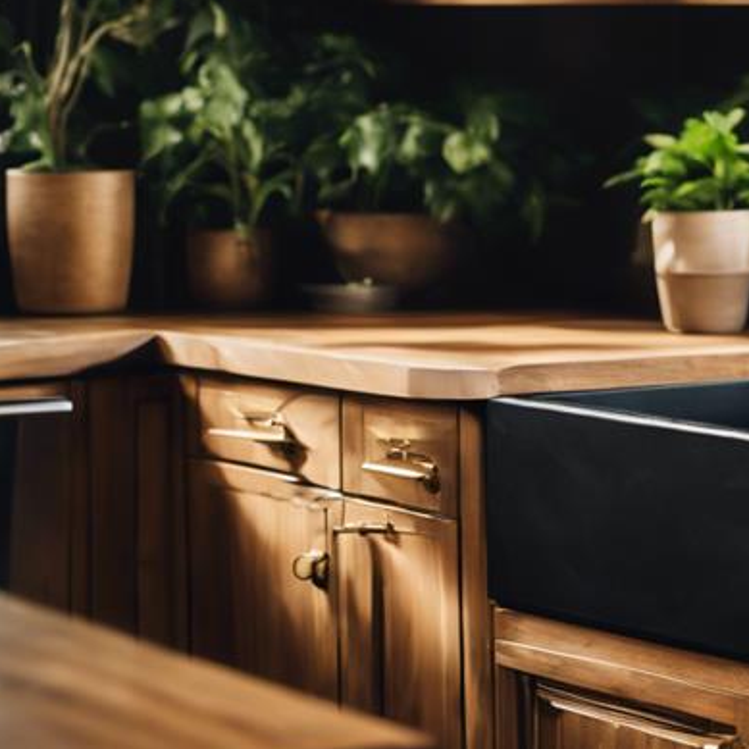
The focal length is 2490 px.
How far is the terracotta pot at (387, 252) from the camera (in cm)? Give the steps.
Endpoints: (326, 244), (456, 247)
True span ≈ 22.9 cm
Span in pixels = √((456 - 326)² + (247 - 244)²) = 130 px
Distance from the camera = focal length · true span / span in pixels = 2490 · 22.9 / 130 = 438.6 cm
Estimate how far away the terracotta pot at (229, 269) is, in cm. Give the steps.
Endpoints: (186, 268), (273, 268)
True span ≈ 15.4 cm
Span in pixels = 273 - 186 = 87 px
Distance from the camera = focal length · true span / span in pixels = 2490 · 15.4 / 87 = 440.8 cm
